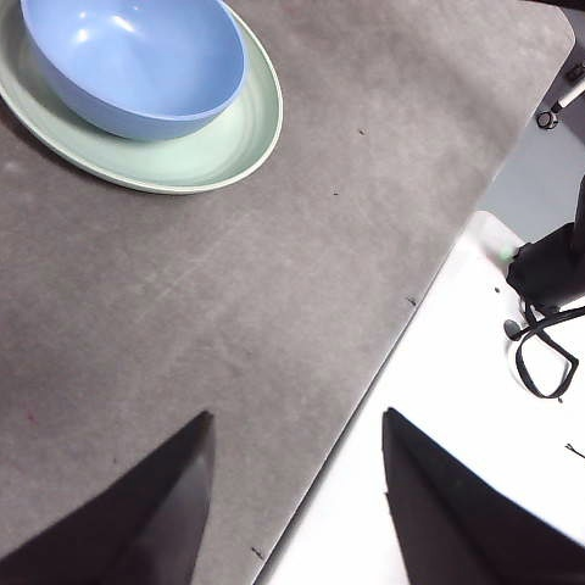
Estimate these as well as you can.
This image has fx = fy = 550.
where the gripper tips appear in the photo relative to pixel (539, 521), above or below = above
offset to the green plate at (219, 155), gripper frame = left 2.3 in, up 0.9 in and forward 12.1 in
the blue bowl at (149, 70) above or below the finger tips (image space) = above
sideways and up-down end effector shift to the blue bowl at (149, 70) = left 4.3 in and up 3.2 in
